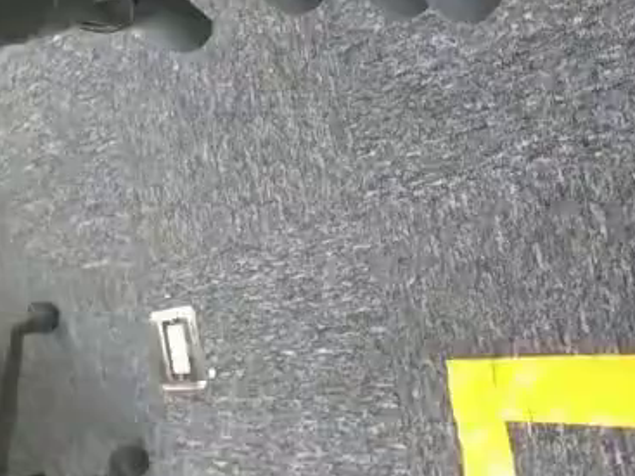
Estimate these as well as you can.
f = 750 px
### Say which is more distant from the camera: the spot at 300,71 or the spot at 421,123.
That would be the spot at 300,71.

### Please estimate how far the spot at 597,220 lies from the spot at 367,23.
Straight line: 29.0cm.

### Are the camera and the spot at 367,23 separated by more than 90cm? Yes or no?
no

